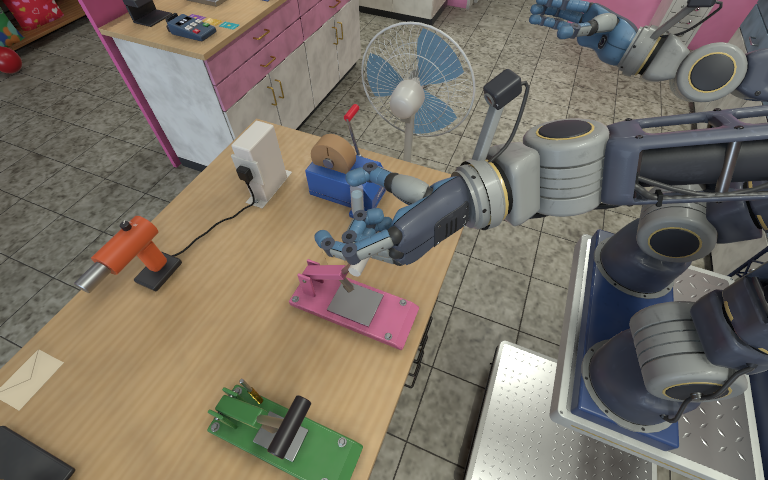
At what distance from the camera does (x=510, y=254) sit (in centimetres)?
211.8

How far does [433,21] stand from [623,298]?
3704 millimetres

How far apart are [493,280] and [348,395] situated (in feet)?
4.482

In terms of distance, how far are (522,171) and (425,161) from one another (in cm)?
230.0

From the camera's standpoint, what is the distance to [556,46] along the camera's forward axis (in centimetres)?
351.2

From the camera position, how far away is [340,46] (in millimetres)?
2837

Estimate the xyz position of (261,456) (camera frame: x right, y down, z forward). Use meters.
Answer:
(-0.235, 0.415, 0.734)

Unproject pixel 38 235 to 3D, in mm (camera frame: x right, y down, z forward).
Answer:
(-1959, -26, 2173)

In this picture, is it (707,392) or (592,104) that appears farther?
(592,104)

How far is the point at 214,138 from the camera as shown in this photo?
84.86 inches

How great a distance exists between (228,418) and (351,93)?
2.728 m

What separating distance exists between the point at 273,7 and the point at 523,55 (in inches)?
92.34

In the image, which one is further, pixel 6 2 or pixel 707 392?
pixel 6 2

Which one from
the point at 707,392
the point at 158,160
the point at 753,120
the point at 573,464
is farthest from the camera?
the point at 158,160

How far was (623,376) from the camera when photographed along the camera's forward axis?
0.620 m

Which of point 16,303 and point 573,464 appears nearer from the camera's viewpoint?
point 573,464

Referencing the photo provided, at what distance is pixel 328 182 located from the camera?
1094 mm

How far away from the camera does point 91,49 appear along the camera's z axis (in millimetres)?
3419

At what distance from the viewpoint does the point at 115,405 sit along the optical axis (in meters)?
0.808

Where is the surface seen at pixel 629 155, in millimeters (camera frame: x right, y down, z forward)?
(199, -69, 311)

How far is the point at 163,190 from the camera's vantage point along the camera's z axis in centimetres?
239.0

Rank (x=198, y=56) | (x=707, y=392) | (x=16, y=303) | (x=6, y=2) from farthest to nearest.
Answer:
(x=6, y=2) > (x=16, y=303) > (x=198, y=56) > (x=707, y=392)

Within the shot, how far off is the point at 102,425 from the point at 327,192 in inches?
29.42
